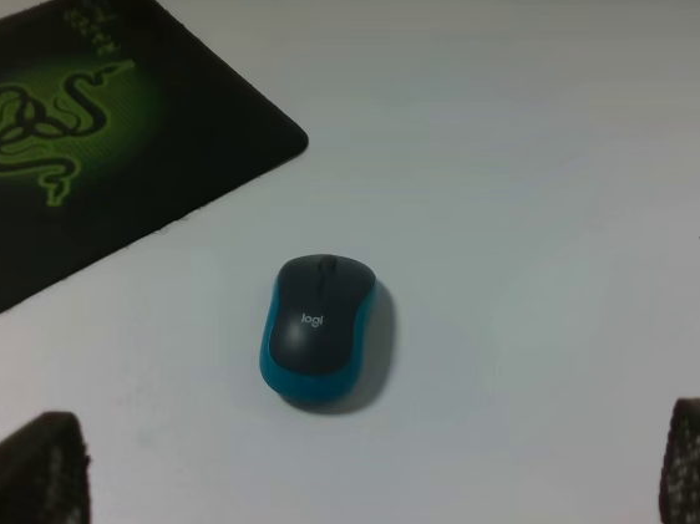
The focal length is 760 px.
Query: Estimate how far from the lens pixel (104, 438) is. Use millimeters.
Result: approximately 392 mm
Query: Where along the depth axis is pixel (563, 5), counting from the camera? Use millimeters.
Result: approximately 644 mm
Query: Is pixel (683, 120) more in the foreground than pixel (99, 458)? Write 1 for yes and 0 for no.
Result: 0
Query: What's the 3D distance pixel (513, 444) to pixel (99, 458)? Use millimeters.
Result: approximately 210 mm
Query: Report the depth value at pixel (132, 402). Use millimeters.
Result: approximately 405 mm
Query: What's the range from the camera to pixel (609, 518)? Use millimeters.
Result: approximately 366 mm
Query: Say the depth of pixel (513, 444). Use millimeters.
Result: approximately 389 mm
